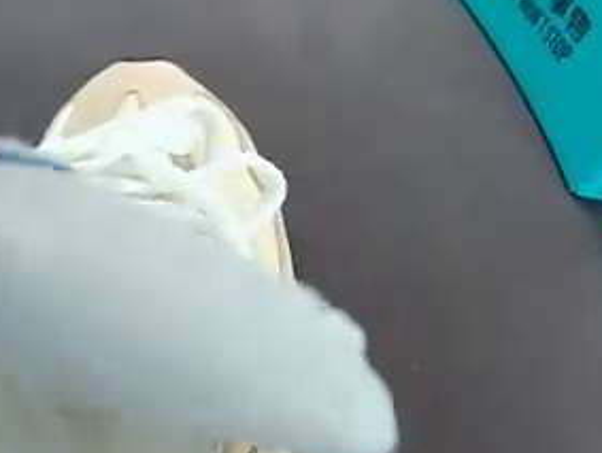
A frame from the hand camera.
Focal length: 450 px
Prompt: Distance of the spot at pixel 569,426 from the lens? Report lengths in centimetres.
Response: It's 18.5 centimetres away.

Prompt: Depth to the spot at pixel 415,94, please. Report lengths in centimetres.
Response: I'd say 27.3 centimetres.

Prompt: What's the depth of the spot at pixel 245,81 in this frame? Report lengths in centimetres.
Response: Maybe 25.1 centimetres.

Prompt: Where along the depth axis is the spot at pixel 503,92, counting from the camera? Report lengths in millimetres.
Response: Maybe 300 millimetres.

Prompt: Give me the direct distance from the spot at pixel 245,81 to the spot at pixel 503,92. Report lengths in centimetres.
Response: It's about 18.5 centimetres.

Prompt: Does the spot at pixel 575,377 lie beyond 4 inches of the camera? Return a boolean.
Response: true

